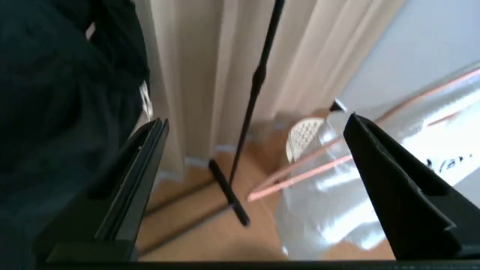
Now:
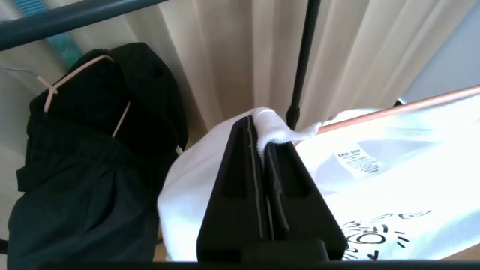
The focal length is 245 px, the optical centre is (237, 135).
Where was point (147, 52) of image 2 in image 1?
out of view
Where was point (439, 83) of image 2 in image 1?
[366, 86]
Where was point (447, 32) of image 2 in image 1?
[373, 40]
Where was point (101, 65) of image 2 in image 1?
out of view
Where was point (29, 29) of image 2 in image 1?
out of view
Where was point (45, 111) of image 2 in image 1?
out of view
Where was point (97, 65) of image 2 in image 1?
out of view
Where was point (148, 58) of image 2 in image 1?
out of view
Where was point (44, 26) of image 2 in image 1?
out of view
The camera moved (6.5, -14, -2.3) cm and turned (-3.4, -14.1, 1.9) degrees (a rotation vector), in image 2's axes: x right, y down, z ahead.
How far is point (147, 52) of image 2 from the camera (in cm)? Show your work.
In image 1: out of view, so can't triangulate
Depth by eye ~ 47.0 cm
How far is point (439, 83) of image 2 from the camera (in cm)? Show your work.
In image 1: (366, 86)
Lens distortion: small
Without the rotation = (366, 86) rotated by (3.4, 14.1, -1.9) degrees = (457, 53)
Shift in y = 53 - 83 = -30 px
Pixels from centre = 53 - 135 = -82 px
Depth = (focal length * move down - pixels from centre * move ahead) / shift = (245 * (-14) - (-82) * (-2.3)) / (-30) = (-3430 - 188.6) / (-30) = -3618.6 / (-30) = 120.6 cm
